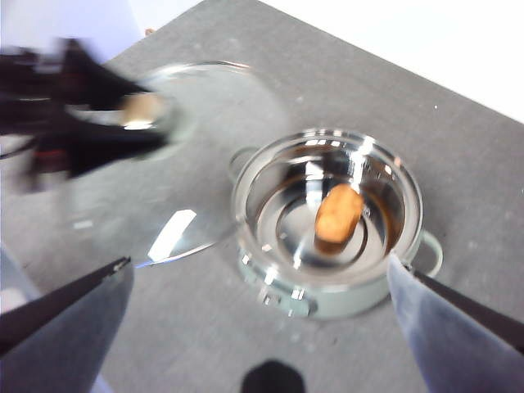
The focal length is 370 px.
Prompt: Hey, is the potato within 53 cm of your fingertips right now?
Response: yes

